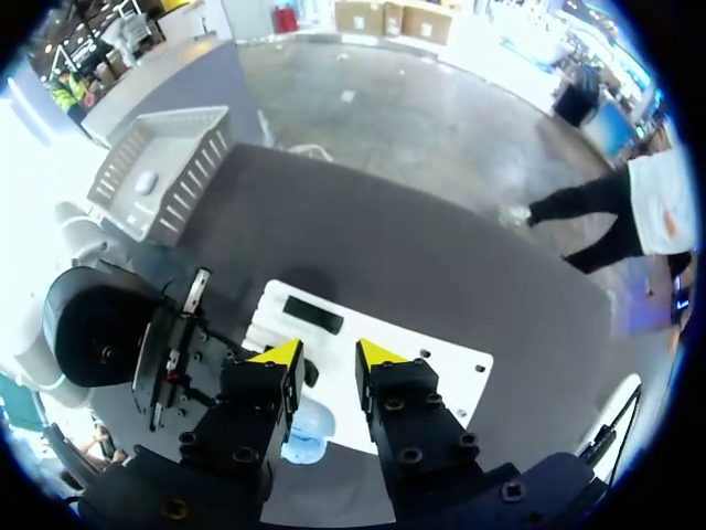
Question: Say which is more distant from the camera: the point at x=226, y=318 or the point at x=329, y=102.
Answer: The point at x=329, y=102

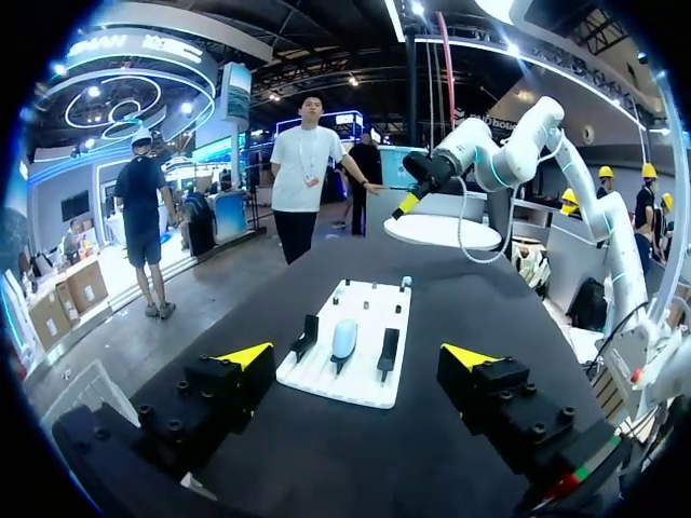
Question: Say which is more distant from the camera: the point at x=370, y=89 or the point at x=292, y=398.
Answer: The point at x=370, y=89

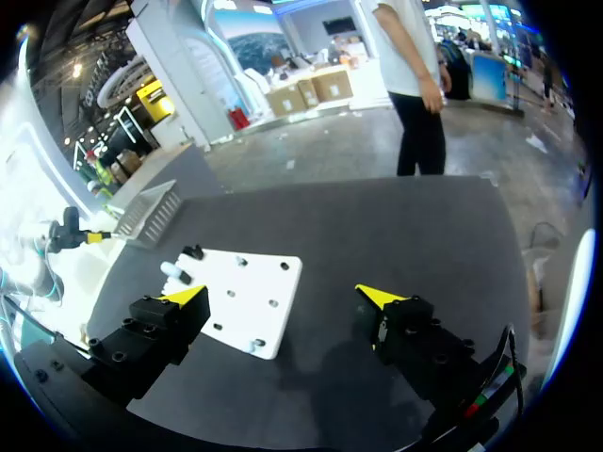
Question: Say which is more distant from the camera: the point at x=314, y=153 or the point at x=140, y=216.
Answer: The point at x=314, y=153

